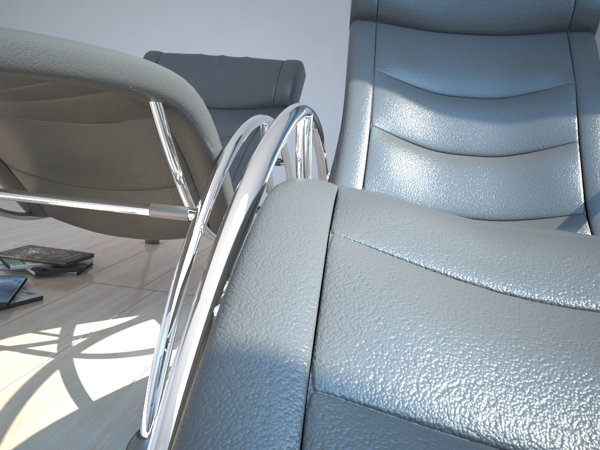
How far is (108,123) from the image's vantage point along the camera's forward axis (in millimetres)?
1134

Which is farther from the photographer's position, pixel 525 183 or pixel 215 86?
pixel 215 86

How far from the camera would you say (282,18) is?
13.0 ft

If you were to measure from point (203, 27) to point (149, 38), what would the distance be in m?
0.45

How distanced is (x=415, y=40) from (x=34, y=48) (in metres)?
1.19

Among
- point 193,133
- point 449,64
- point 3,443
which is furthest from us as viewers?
point 449,64

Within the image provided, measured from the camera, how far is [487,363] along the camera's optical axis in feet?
1.17

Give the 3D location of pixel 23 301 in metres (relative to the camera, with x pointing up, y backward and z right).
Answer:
(-0.25, -1.68, -0.90)

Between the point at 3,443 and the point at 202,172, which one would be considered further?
the point at 202,172

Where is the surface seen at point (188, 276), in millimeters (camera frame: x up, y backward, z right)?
(-103, -1041, -224)

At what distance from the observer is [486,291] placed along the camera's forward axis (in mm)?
447

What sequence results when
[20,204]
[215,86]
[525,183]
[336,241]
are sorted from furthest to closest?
[215,86] → [20,204] → [525,183] → [336,241]

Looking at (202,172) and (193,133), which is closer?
(193,133)

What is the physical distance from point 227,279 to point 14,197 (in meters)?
0.87

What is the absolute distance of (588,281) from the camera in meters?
0.47

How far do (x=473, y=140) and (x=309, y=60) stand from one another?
9.34 feet

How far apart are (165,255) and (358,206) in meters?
2.09

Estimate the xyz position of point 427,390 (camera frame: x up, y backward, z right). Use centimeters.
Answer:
(-11, -33, 8)

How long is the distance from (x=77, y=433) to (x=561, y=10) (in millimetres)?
1647

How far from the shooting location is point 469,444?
31 centimetres

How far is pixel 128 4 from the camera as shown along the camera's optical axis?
13.6ft

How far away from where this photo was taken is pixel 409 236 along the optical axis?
1.63 ft

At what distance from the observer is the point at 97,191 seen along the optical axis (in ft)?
4.63
